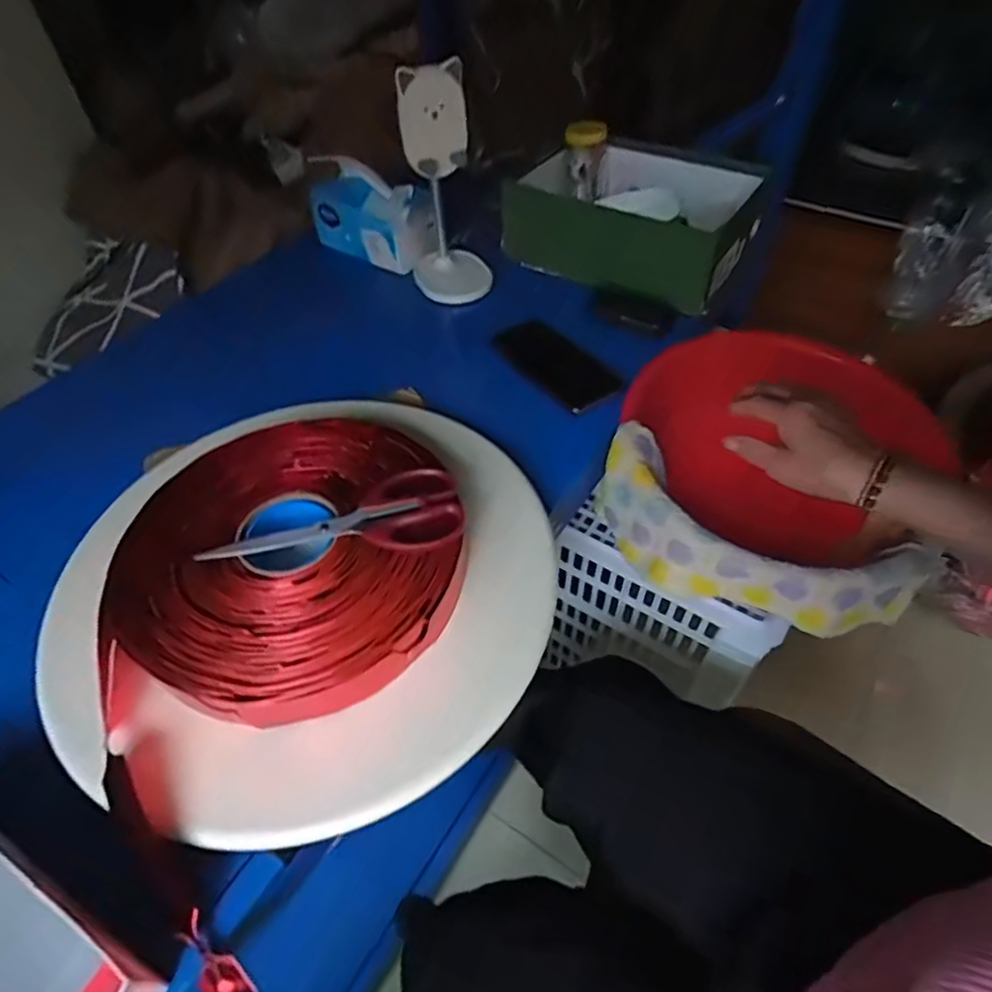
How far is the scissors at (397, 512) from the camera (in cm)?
49.0
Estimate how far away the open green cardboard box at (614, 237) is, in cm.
84.2
